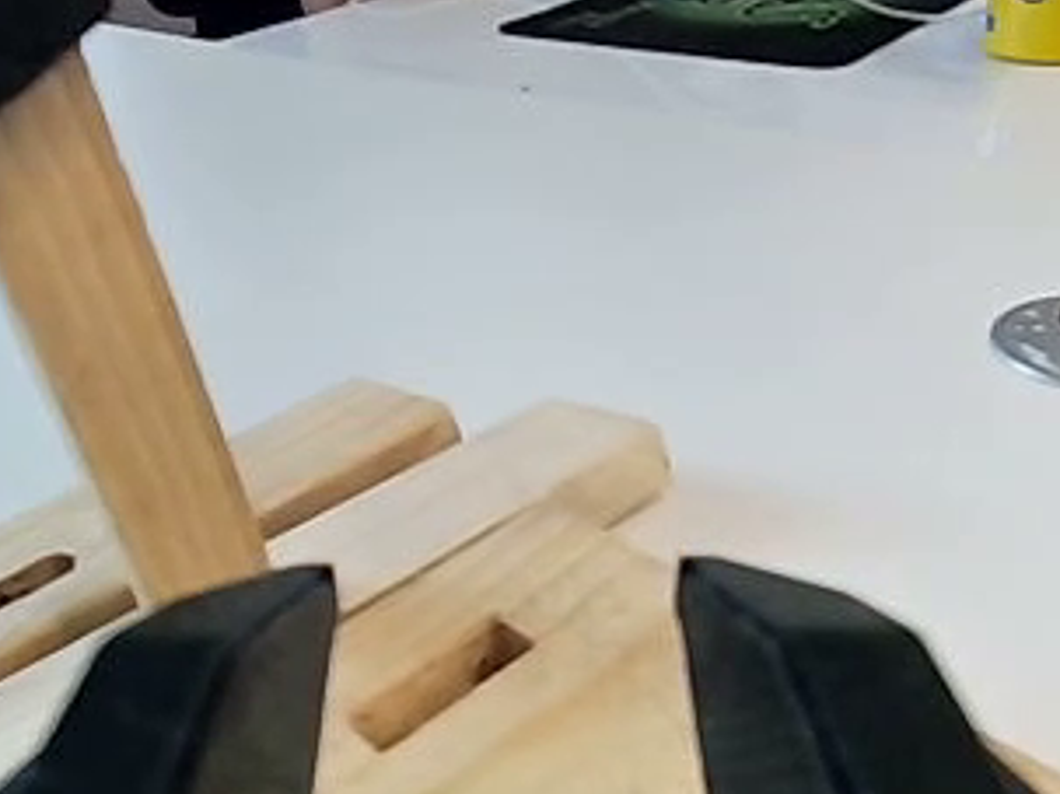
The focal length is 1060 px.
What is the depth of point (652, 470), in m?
0.244
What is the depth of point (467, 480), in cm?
23.2
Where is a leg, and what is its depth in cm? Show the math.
Pixel: (103, 351)
Opposite edges: (32, 362), (176, 306)
Span in the image = √((176 − 32)² + (362 − 306)²) = 155 px
Real span ≈ 2.3 cm
Depth = focal length × real span ÷ span in the image = 1060 × 2.3 ÷ 155 = 15.7 cm
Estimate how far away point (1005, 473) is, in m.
0.252
